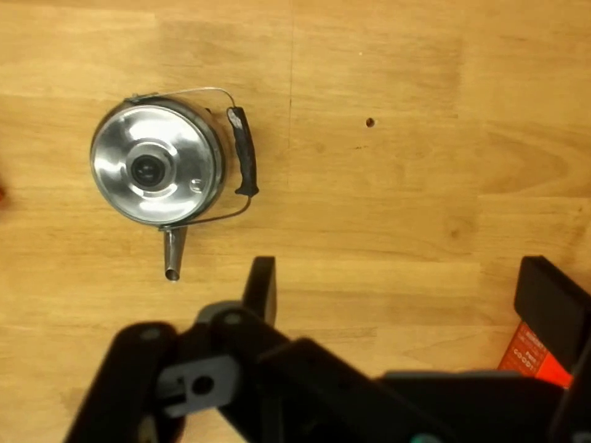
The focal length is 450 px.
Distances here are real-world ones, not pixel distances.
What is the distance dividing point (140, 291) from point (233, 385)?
1.315 feet

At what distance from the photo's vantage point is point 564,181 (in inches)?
18.42

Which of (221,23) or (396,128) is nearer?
(221,23)

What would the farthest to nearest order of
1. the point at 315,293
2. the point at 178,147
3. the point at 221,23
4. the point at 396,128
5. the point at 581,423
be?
1. the point at 315,293
2. the point at 396,128
3. the point at 221,23
4. the point at 178,147
5. the point at 581,423

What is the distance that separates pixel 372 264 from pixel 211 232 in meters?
0.174

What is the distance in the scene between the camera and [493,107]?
44.5cm

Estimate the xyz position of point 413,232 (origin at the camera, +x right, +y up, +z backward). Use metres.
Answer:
(0.126, -0.012, -0.477)

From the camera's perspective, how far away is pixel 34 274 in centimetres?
47.5

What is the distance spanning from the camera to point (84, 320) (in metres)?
0.492

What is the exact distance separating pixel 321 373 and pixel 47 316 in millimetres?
487

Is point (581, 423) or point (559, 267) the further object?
point (559, 267)

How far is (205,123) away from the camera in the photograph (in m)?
0.377

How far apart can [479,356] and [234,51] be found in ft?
1.403

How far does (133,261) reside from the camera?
475mm

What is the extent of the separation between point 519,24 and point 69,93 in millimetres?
428

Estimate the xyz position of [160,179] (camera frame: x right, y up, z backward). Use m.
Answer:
(-0.103, 0.032, -0.353)

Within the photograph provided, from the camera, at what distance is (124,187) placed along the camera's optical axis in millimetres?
363

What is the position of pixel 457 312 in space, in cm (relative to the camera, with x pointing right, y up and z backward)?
(18.4, -10.4, -50.4)

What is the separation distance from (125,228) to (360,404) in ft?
1.406

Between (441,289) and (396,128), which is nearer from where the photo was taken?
(396,128)

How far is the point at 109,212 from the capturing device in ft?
1.505

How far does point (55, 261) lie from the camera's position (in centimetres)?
47.2

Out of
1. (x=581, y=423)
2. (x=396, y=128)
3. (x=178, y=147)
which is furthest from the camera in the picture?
(x=396, y=128)
